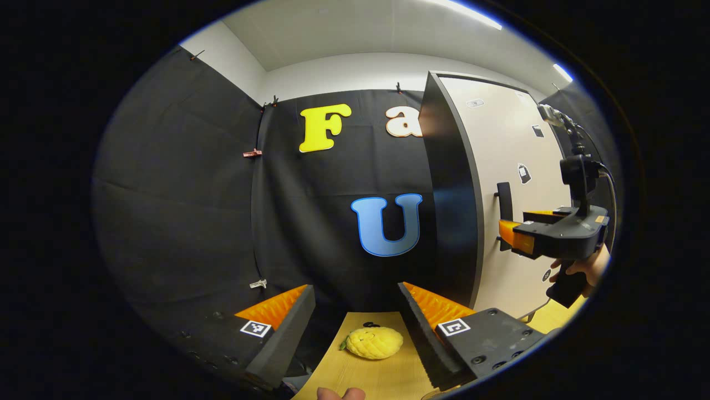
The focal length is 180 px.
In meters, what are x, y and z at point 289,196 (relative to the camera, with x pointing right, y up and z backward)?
(-0.291, 0.030, -0.761)

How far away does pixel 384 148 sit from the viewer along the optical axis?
0.772m

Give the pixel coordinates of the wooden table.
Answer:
(382, 378)

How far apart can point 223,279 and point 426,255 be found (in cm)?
85.6

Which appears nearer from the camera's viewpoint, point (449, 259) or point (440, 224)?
point (449, 259)

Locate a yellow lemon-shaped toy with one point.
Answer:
[373, 342]

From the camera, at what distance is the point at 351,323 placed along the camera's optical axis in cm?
63.2

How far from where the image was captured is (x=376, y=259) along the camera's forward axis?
0.730 meters

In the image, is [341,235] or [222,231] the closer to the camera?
[222,231]

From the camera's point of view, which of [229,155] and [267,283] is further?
[267,283]

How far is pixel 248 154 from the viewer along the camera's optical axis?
0.699 m

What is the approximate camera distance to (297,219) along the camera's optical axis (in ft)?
2.485

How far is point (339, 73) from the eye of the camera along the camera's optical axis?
2.792 ft

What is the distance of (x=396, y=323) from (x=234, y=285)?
2.300 feet

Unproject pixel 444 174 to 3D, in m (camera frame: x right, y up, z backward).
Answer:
(0.249, 0.088, -0.439)

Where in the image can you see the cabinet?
(516, 211)

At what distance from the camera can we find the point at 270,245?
73.5 centimetres

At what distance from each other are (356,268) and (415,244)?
0.286 metres

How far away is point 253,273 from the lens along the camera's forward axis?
651mm

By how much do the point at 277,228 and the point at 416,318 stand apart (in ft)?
2.558
